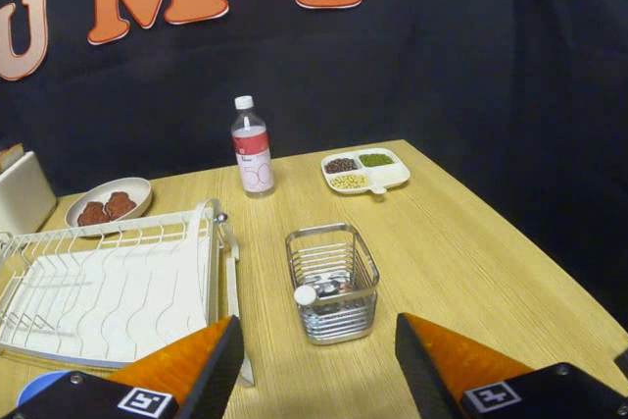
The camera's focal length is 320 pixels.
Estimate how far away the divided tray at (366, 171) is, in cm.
58.5
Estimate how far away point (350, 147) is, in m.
0.777
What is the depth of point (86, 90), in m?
0.603
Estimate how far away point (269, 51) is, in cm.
64.9
